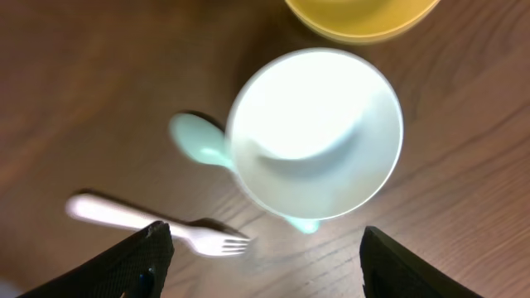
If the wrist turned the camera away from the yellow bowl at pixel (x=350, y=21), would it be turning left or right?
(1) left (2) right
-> (1)
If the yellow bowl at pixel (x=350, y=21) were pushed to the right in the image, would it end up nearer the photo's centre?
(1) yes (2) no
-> (2)
